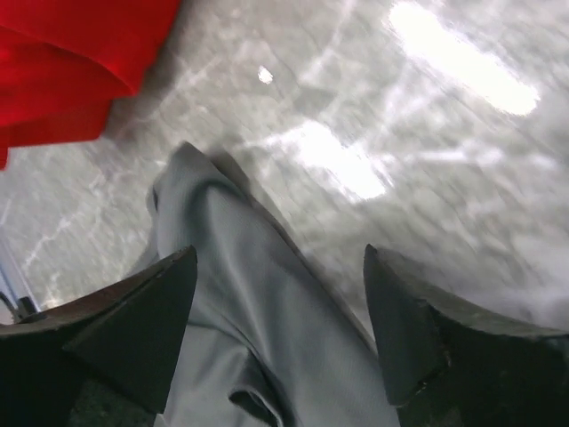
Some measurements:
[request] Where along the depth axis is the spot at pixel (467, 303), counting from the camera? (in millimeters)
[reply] Around 87mm.
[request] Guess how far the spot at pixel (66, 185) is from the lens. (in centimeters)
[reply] Roughly 32.8cm from the viewpoint.
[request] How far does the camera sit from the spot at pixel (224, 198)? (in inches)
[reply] Looks like 6.9in.
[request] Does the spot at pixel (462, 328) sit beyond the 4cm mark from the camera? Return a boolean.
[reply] True
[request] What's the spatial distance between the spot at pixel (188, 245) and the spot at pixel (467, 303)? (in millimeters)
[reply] Close to 138mm.
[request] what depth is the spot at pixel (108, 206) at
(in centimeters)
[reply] I'd say 28.5cm.
